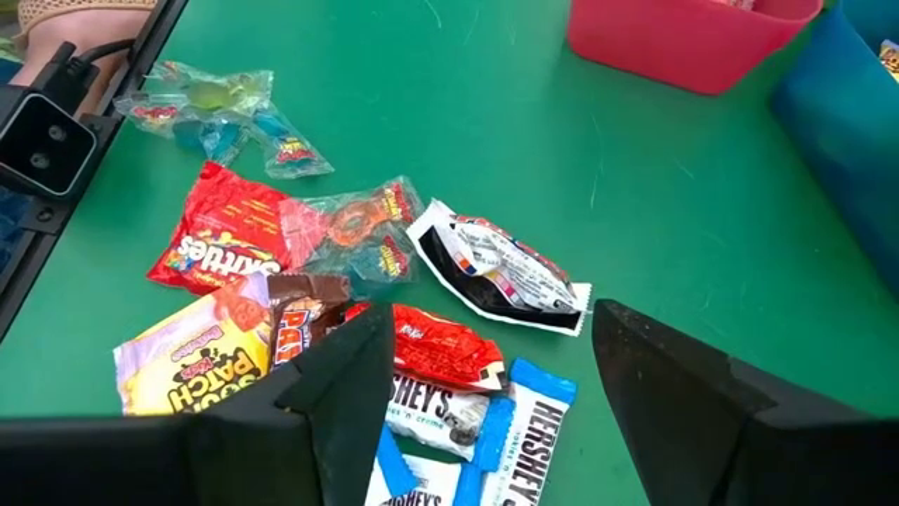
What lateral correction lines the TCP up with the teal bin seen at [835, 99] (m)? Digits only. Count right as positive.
+0.197
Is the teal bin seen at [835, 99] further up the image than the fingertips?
yes
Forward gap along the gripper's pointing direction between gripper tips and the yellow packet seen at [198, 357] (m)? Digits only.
0.090
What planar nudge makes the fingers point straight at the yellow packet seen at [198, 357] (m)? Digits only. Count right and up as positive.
[-0.130, -0.068]
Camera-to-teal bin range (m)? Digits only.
0.244
